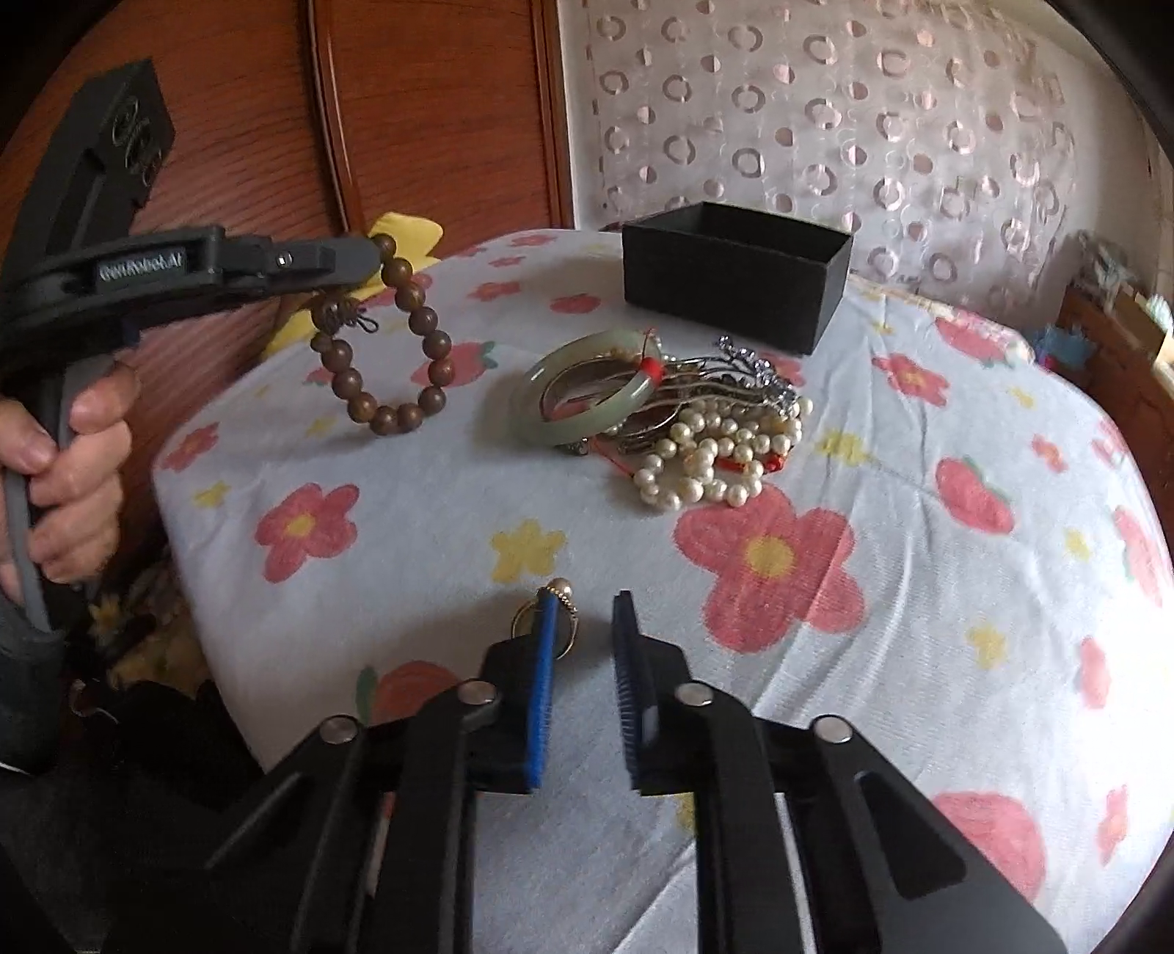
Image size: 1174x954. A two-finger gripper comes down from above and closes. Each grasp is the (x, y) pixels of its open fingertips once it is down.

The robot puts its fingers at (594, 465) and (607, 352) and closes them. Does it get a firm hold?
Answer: Yes

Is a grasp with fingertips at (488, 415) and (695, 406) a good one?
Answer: Yes

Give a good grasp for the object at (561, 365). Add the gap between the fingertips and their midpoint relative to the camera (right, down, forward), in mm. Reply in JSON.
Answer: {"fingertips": [[492, 407], [685, 390]], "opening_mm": 86, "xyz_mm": [2, -42, 194]}

